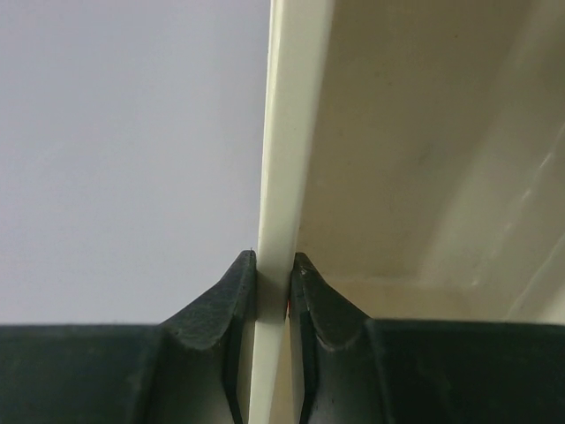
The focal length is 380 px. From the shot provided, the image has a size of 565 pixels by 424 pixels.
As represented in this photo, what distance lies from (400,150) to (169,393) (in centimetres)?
20.8

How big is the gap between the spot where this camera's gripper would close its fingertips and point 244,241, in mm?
209

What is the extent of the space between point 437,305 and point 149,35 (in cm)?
25.5

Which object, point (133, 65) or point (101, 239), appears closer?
point (133, 65)

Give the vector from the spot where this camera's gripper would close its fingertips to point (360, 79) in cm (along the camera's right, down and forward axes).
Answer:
(4.4, -8.6, 4.7)

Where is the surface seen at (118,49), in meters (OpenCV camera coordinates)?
(-0.093, -0.093, 0.216)

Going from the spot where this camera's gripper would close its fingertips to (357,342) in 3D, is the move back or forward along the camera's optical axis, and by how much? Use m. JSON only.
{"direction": "back", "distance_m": 0.110}

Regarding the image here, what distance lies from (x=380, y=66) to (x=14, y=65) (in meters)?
0.194

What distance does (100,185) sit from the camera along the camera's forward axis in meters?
0.267

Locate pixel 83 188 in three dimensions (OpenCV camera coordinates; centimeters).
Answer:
(-13.8, -1.6, 26.4)

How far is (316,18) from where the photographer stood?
0.079 metres

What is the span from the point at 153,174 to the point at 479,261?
0.797 ft

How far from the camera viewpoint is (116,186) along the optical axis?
0.891 feet

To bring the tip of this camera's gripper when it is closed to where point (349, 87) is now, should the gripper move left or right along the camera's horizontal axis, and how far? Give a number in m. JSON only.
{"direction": "right", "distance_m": 0.038}

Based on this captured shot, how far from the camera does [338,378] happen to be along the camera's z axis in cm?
4.9

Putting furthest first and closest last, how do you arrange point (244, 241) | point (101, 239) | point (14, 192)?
point (244, 241)
point (101, 239)
point (14, 192)

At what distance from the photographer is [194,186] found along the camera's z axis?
29.7cm

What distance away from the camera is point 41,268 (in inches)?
11.51

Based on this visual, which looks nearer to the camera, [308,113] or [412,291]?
[308,113]

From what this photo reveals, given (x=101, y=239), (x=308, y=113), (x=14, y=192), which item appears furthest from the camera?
(x=101, y=239)

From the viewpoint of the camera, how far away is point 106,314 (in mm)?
352

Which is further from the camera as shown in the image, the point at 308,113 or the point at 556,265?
the point at 556,265

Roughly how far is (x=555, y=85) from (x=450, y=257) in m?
0.123

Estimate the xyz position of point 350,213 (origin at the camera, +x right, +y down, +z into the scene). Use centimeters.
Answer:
(4.3, 0.1, 24.3)

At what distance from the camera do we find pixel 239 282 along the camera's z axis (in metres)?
0.107

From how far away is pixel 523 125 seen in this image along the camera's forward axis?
8.90 inches

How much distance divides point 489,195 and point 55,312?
0.354 meters
